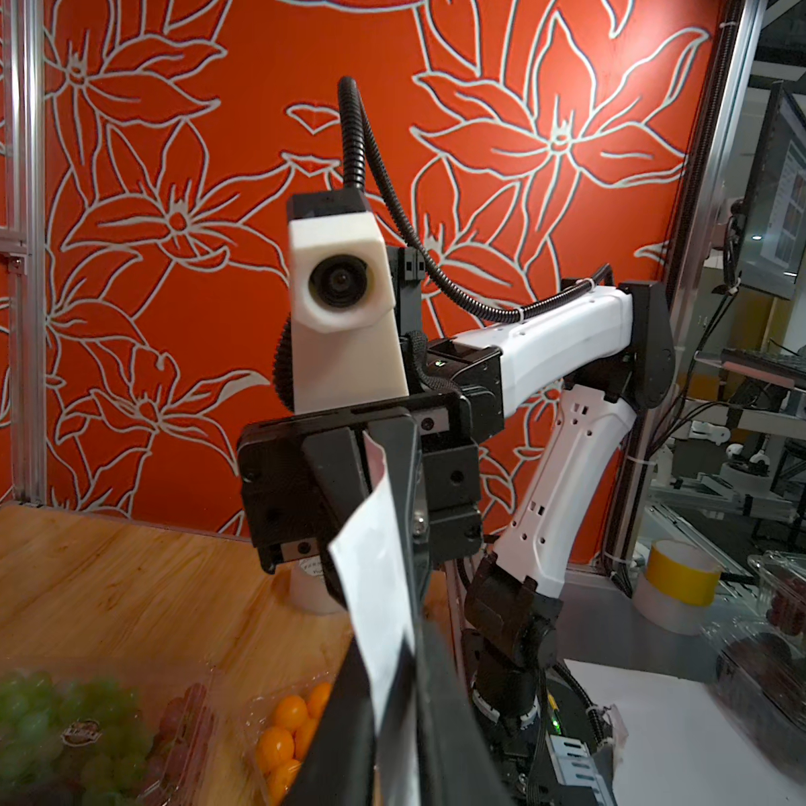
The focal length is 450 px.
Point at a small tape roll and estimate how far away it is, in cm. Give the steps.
Location: (684, 572)
Edge pixels: (674, 597), (691, 546)
Size in pixels = √((691 − 674)² + (597 − 546)²) = 54 px
True size ≈ 8.1 cm
Distance = focal length × true size / size in pixels = 450 × 8.1 / 54 = 67.5 cm
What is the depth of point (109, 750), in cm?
31.8
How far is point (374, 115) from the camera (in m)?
0.695
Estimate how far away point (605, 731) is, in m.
0.467
